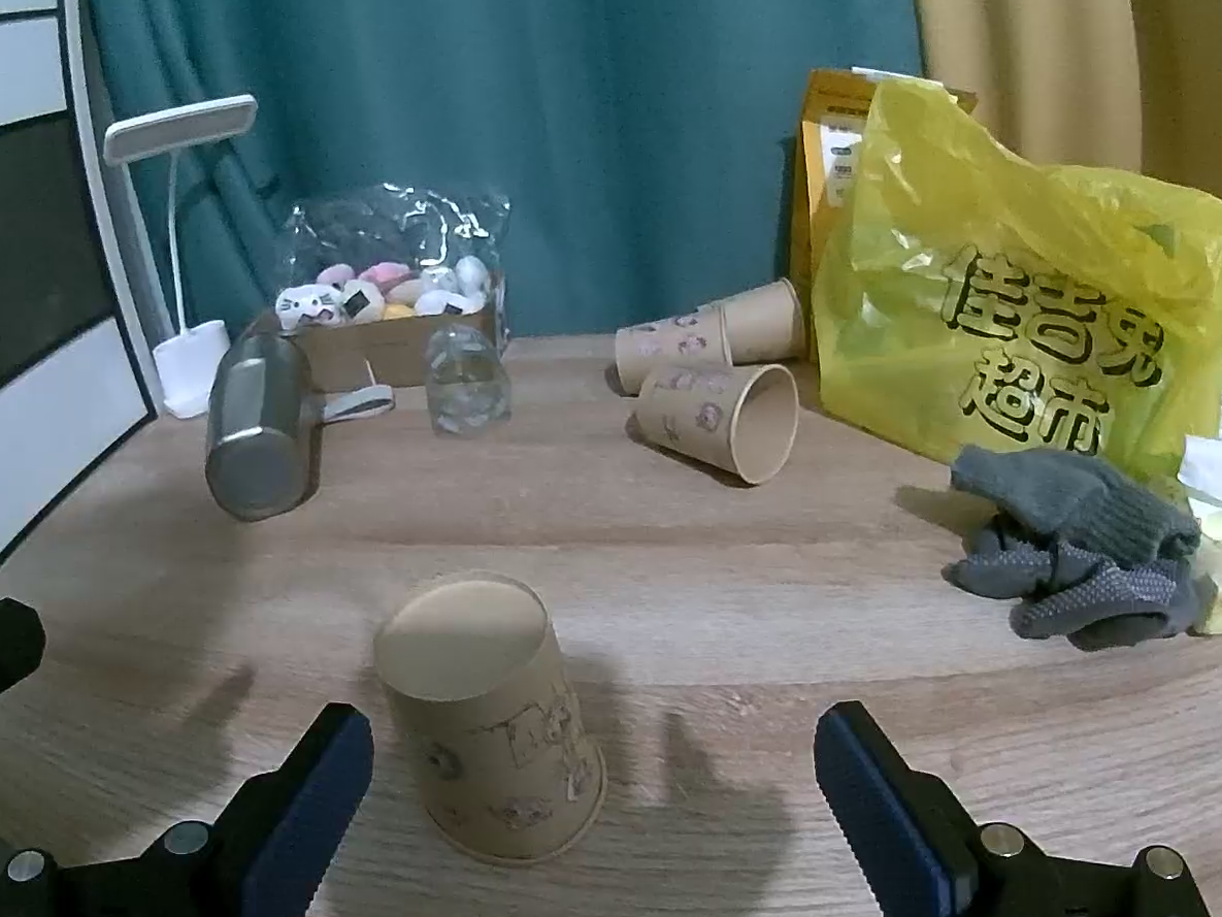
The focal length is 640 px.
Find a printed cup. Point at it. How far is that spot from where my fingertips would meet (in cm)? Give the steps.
Where the fingertips would meet: at (602, 707), depth: about 12.9 cm
Printed cup: at (513, 777), depth: about 17.8 cm
Forward = object depth - fingertip depth = 17.8 - 12.9 = 4.9 cm
Right of the fingertips: about -2.6 cm
Down from the fingertips: about 3.6 cm
Distance = sqrt(forward^2 + right^2 + down^2) = sqrt(4.9^2 + (-2.6)^2 + 3.6^2) = 6.6 cm
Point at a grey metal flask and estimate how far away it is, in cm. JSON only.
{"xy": [255, 408], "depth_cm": 37.3}
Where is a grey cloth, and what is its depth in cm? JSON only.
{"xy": [1063, 497], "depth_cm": 25.7}
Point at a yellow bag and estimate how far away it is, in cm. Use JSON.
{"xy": [1000, 302], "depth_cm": 34.0}
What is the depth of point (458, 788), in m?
0.179
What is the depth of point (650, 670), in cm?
27.1
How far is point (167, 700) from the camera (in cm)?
26.5
